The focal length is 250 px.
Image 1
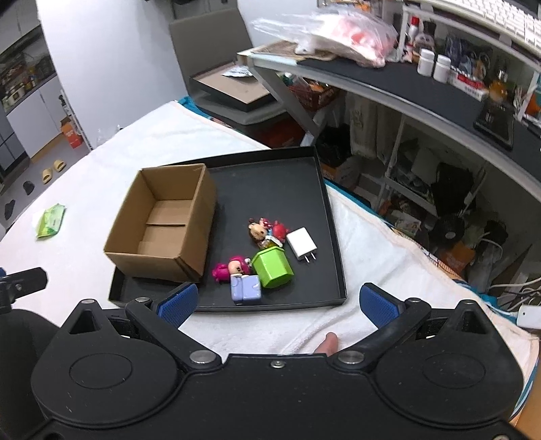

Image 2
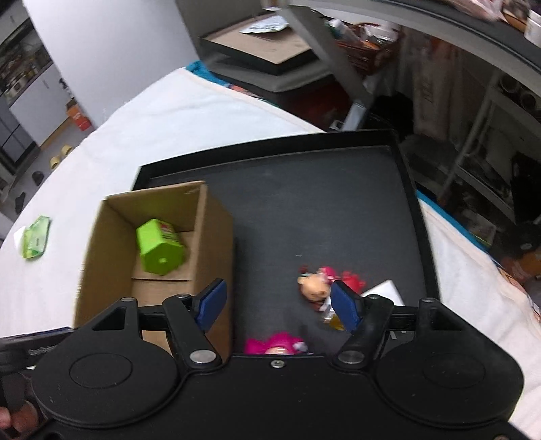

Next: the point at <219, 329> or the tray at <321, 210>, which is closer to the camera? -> The point at <219, 329>.
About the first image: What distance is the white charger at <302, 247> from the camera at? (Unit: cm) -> Around 41.5 centimeters.
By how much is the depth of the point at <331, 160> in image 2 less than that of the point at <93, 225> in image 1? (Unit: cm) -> 16.0 centimeters.
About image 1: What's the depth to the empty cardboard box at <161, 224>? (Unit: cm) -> Around 47.0 centimeters.
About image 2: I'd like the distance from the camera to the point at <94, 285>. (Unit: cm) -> Around 23.0 centimeters.
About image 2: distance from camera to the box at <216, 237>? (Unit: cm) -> Around 24.4 centimeters.
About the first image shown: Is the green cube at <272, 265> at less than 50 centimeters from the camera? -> Yep.
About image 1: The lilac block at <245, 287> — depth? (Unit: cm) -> Around 35.5 centimeters.
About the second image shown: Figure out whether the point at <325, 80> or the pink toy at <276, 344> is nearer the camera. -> The pink toy at <276, 344>.
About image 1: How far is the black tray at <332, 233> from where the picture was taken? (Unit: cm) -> Around 43.1 centimeters.
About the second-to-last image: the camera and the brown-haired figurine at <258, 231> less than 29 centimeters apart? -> Nope.
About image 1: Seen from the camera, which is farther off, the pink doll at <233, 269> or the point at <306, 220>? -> The point at <306, 220>.
